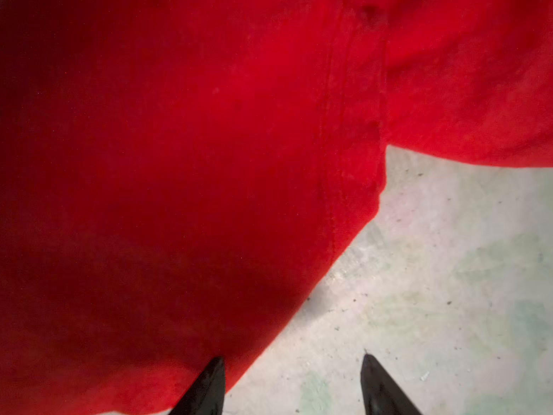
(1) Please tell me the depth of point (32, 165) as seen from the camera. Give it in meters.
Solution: 0.086 m
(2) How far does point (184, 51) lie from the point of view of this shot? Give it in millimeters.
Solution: 83 mm
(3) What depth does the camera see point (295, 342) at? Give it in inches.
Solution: 4.5 in
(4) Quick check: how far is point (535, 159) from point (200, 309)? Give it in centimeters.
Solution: 16.6 cm
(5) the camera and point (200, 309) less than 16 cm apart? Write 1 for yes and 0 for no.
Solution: 1
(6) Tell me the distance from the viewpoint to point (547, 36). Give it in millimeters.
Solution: 87 mm
